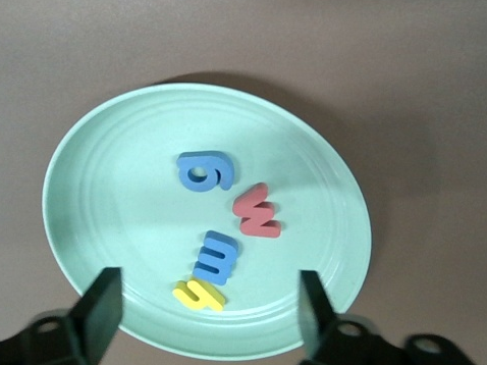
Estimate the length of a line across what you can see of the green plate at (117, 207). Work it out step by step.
Real size ≈ 19.5 cm
Opposite edges: (48, 169), (365, 274)
Apparent size = √((365 - 48)² + (274 - 169)²) = 334 px
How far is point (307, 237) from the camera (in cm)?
24.8
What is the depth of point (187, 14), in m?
0.210
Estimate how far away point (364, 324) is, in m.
0.113
